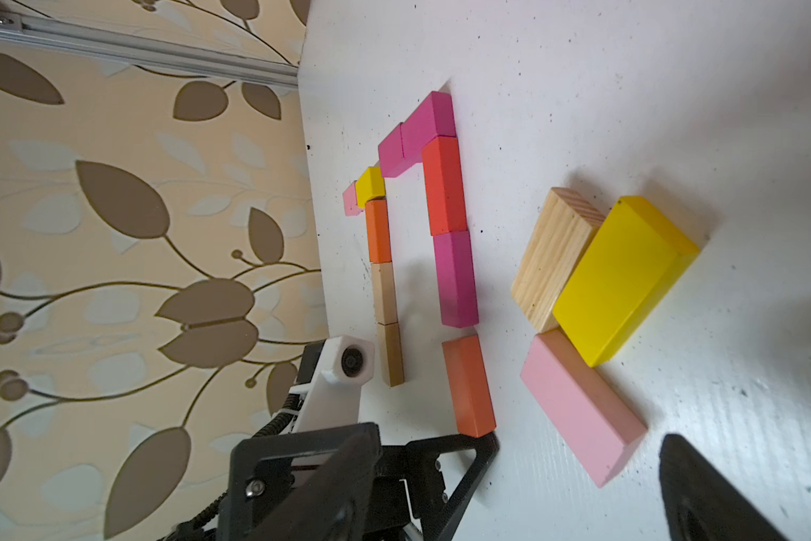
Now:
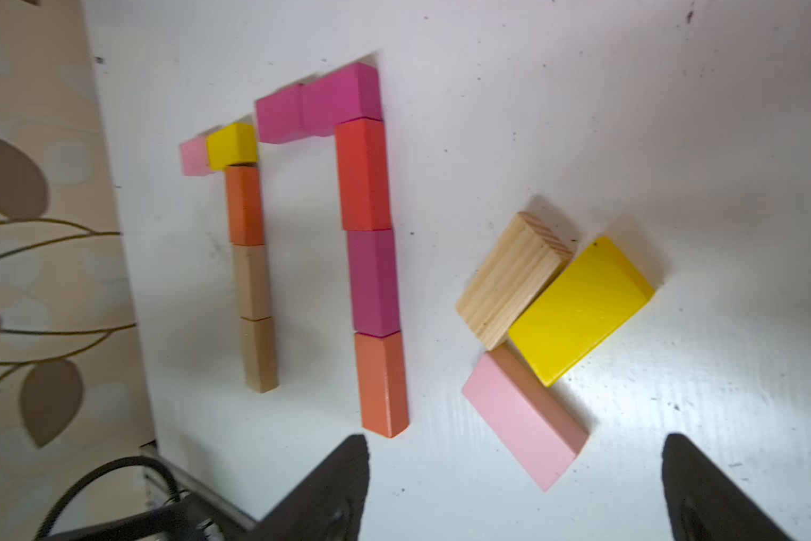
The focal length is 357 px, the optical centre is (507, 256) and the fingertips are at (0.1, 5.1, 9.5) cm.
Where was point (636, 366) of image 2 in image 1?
[690, 343]
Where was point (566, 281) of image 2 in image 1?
[598, 248]
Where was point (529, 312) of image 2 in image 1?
[569, 287]
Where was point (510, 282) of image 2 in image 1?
[550, 259]
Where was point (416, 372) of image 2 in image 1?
[492, 364]
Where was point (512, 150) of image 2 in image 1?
[550, 131]
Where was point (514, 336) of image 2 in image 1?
[558, 314]
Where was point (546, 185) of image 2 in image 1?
[581, 157]
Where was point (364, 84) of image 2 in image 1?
[438, 108]
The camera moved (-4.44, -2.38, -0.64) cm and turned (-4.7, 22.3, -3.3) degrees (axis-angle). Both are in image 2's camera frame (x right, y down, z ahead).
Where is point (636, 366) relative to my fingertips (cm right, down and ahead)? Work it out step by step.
Match in image 1: (690, 343)
Lens distortion: small
Corrected for the turn = (690, 343) rotated by (4.7, -22.3, 3.3) degrees = (532, 310)
Disparity in x = 532 - 636 = -104 px
Pixels from centre = 532 - 507 = 25 px
Depth = (focal length * move right - pixels from centre * move ahead) / disparity = (357 * (-4.44) - 25 * (-0.64)) / (-104) = (-1585.08 - (-16)) / (-104) = -1569.08 / (-104) = 15.1 cm
Right of the camera: about 5.5 cm
Down from the camera: about 4.3 cm
Offset = (right, down, depth) - fingertips = (5.5, 4.3, 15.1) - (0.1, 5.1, 9.5) = (5.4, -0.8, 5.6) cm
Is that point where the fingertips would close? no
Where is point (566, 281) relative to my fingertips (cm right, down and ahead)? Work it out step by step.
Match in image 1: (598, 248)
Lens distortion: small
Corrected for the turn = (598, 248) rotated by (4.7, -22.3, 3.3) degrees = (458, 220)
Disparity in x = 458 - 566 = -108 px
Pixels from centre = 458 - 507 = -49 px
Depth = (focal length * move right - pixels from centre * move ahead) / disparity = (357 * (-4.44) - (-49) * (-0.64)) / (-108) = (-1585.08 - 31.36) / (-108) = -1616.44 / (-108) = 15.0 cm
Right of the camera = (x - centre x) * depth / focal length = (566 - 507) * 15.0 / 357 = 2.5 cm
Down from the camera = (y - centre y) * depth / focal length = (281 - 256) * 15.0 / 357 = 1.1 cm
Offset = (right, down, depth) - fingertips = (2.5, 1.1, 15.0) - (0.1, 5.1, 9.5) = (2.4, -4.0, 5.5) cm
Is that point where the fingertips would close? no
